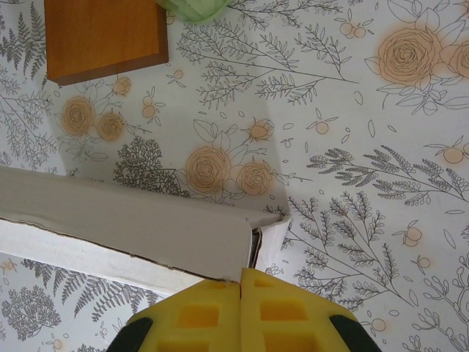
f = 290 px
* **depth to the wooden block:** 25.5 centimeters
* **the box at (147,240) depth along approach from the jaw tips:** 0.5 centimeters
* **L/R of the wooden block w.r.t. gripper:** left
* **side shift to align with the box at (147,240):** 3.0 centimeters left
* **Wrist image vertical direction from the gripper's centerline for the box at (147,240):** up
